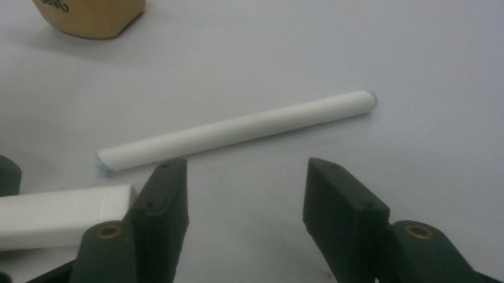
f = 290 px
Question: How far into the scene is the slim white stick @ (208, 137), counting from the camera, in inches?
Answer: 5.8 inches

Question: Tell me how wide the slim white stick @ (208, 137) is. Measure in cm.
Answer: 1.2 centimeters

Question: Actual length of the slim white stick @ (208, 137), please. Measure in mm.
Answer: 145 millimeters

